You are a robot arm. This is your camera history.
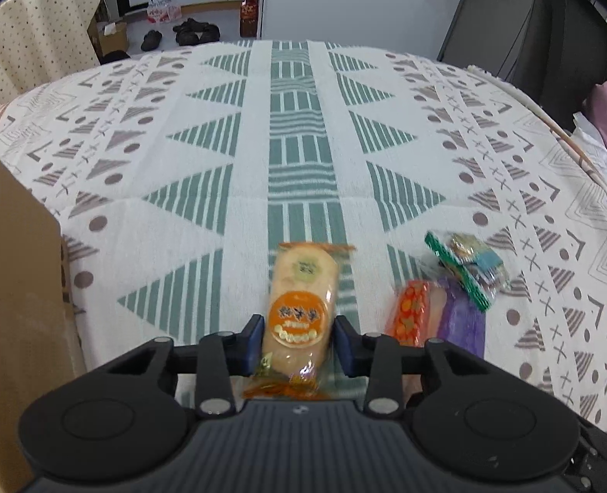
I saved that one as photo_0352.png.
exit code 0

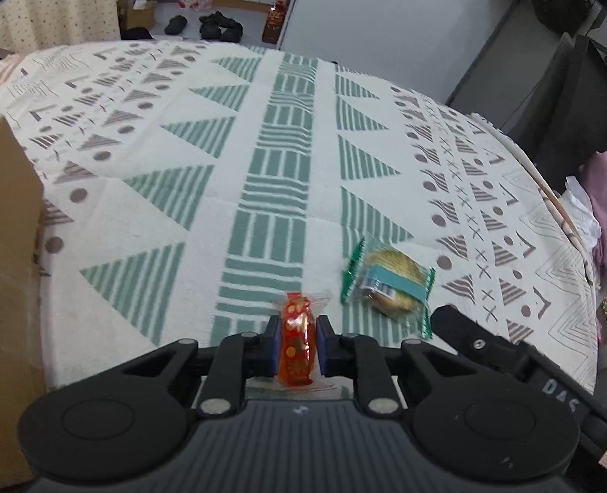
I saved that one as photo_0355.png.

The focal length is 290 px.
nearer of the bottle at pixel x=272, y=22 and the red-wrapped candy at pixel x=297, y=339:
The red-wrapped candy
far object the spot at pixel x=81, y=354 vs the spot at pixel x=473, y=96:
The spot at pixel x=473, y=96
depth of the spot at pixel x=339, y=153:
27.3 centimeters
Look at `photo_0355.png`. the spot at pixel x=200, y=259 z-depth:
18.0 centimeters
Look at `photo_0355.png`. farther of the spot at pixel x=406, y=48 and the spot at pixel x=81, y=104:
The spot at pixel x=406, y=48
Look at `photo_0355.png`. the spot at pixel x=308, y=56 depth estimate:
117.5 centimeters
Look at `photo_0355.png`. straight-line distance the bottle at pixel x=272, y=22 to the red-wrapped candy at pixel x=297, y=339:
172.4 centimeters
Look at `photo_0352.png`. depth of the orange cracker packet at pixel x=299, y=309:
13.6 centimeters
